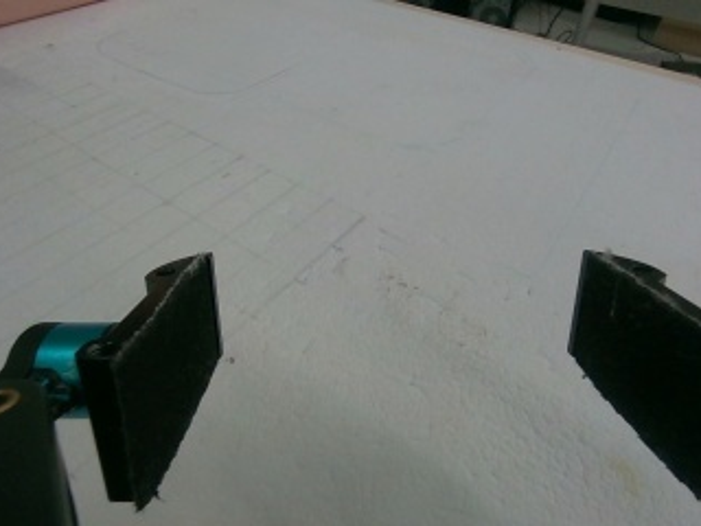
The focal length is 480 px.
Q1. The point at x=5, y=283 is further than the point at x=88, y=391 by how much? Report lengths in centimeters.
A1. About 11.8 centimetres

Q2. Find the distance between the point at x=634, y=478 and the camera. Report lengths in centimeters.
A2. About 13.8 centimetres

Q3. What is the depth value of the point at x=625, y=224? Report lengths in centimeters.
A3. About 22.0 centimetres

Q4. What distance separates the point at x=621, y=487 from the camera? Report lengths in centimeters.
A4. About 13.6 centimetres

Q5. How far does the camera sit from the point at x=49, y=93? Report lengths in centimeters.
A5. About 29.0 centimetres

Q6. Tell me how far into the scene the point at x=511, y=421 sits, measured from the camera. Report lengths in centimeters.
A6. About 14.9 centimetres

